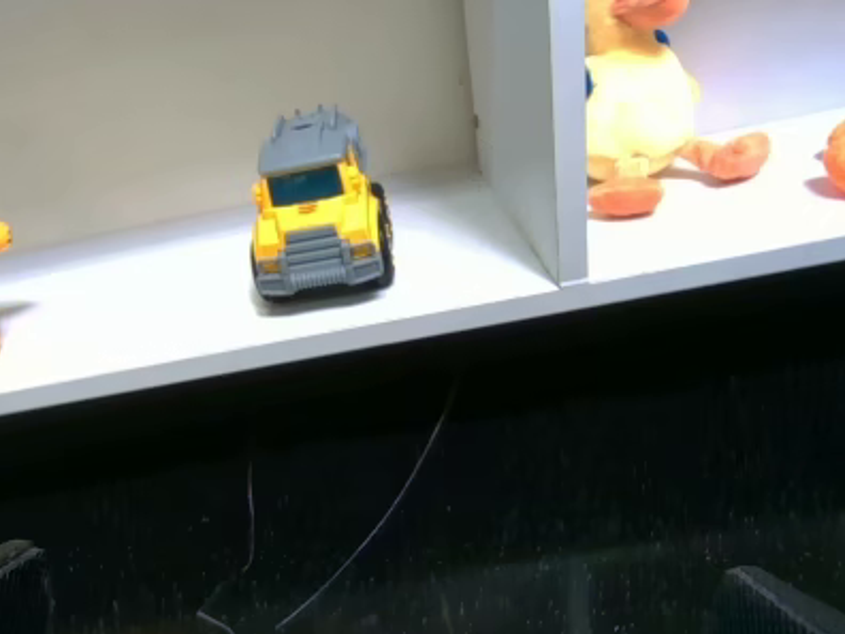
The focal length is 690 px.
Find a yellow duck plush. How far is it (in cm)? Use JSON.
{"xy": [641, 86], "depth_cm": 33.3}
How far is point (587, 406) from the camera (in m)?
0.364
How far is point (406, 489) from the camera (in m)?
0.340
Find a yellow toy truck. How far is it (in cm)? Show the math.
Location: (323, 225)
Edge pixels: (305, 116), (327, 288)
Apparent span = √((327 - 305)² + (288 - 116)²) = 173 px
Physical span ≈ 8.1 cm
Depth = focal length × physical span / apparent span = 690 × 8.1 / 173 = 32.3 cm
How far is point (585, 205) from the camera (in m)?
0.274
